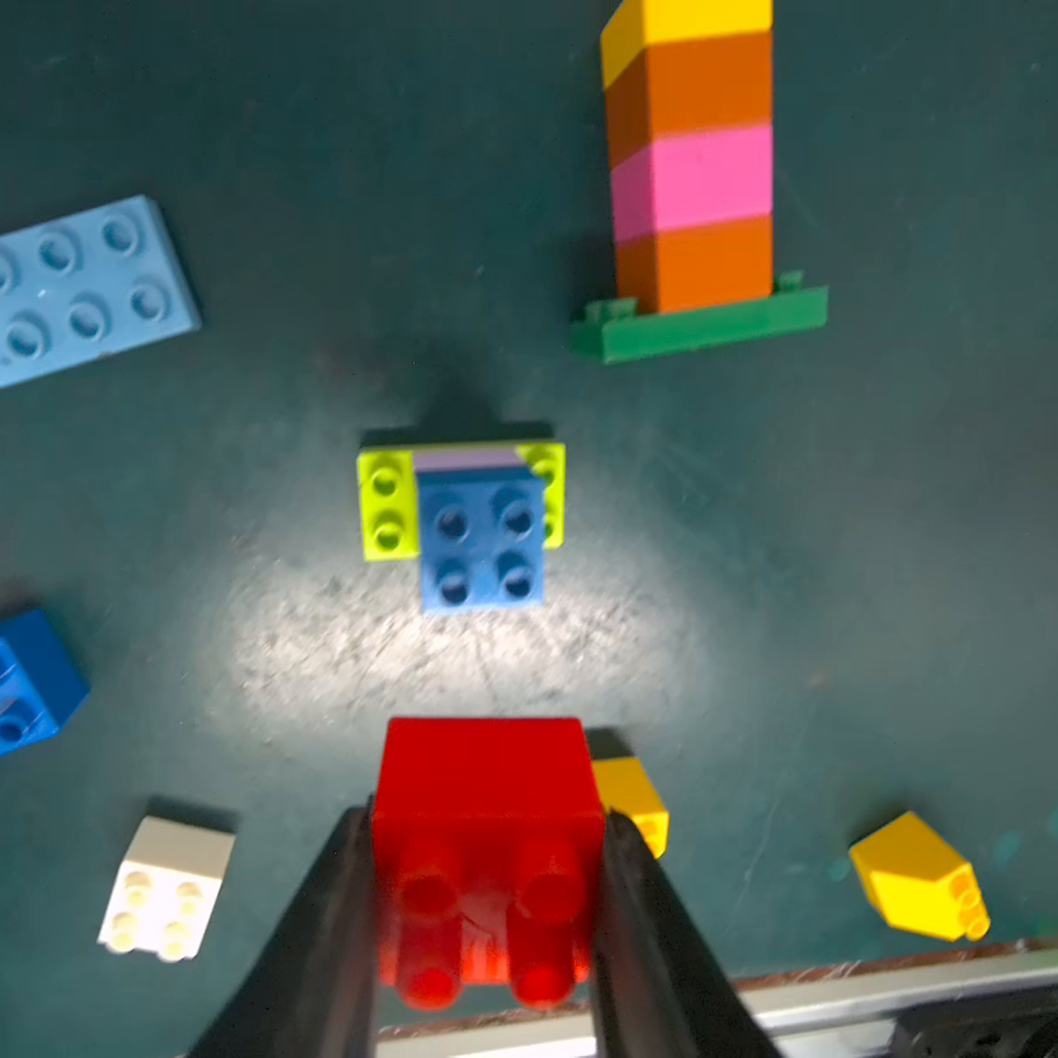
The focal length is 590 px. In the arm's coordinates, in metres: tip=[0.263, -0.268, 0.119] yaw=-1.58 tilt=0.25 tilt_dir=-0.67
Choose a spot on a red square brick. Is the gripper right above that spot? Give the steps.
Red square brick: at (480, 779)
Spot straight below the gripper: (489, 849)
Offset right in the image ≈ -0.002 m
Offset up in the image ≈ 0.022 m
Image right, in the arm's axes = (cos(yaw), sin(yaw)) = (cos(-1.58), sin(-1.58)) = (-0.009, -1.000)
Image up, in the arm's axes = (-sin(yaw), cos(yaw)) = (1.000, -0.009)
Move = offset right × image right + offset up × image up = -0.002 × (-0.009, -1.000) + 0.022 × (1.000, -0.009) = (0.022, 0.002) m
Goal = tip + move = (0.263, -0.268) + (0.022, 0.002) = (0.285, -0.266) m
Length of the move = √(0.022² + 0.002²) = 0.022 m
Lined up (within 0.02 m)? 0.022 ≥ 0.02, so no
